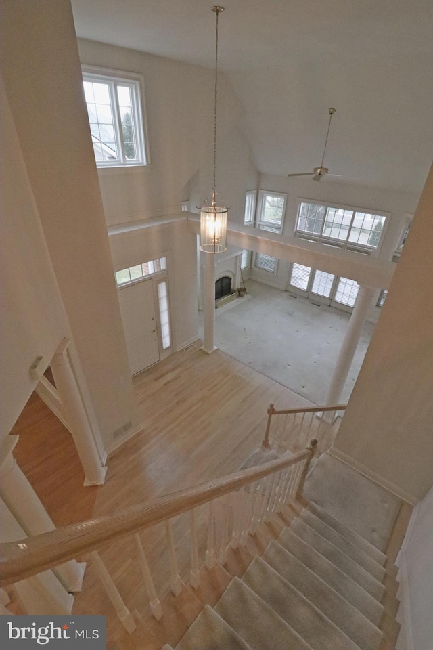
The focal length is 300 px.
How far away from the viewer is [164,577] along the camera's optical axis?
2.92m

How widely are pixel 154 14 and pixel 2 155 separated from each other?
2259 mm

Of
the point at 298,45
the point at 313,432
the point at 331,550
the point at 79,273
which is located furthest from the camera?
the point at 313,432

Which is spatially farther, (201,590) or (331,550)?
(331,550)

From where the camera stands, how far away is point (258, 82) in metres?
5.55

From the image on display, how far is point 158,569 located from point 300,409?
2.22 metres

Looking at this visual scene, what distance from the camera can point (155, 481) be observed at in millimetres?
3996

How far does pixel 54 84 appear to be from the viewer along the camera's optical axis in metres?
2.43

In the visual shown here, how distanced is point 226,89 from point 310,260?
163 inches

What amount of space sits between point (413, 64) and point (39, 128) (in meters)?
4.52

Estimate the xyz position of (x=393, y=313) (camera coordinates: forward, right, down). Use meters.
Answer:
(2.60, 1.51, -0.10)

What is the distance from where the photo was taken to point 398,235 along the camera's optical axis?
7.30m

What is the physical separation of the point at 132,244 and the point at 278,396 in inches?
146

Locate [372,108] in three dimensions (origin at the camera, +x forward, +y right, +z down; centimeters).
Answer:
(484, 248, -344)

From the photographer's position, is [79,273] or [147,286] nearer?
[79,273]

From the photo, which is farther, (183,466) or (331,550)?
(183,466)

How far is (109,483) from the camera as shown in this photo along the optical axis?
12.9ft

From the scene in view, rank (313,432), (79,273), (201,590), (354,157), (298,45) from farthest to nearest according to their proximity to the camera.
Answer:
(354,157), (313,432), (298,45), (79,273), (201,590)

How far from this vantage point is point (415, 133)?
493 centimetres

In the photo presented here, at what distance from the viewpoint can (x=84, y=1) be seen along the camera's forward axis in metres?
2.75

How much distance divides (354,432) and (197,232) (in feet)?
13.5

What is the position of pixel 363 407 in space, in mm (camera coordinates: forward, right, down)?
(3127, 1511, 851)

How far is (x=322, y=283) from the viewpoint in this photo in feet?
30.0
